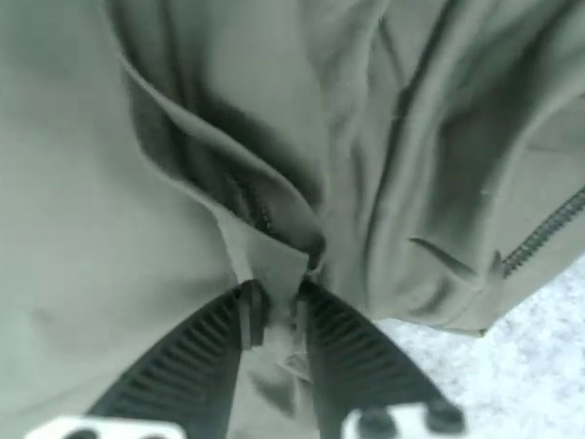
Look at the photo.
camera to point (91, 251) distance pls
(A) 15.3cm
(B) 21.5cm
A

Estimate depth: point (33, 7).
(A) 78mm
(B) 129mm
B

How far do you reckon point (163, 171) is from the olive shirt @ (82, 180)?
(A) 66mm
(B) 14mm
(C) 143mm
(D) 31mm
D

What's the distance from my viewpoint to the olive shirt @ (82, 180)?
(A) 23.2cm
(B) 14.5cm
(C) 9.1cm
B

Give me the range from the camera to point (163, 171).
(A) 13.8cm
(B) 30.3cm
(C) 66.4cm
A

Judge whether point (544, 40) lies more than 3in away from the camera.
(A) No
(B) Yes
B

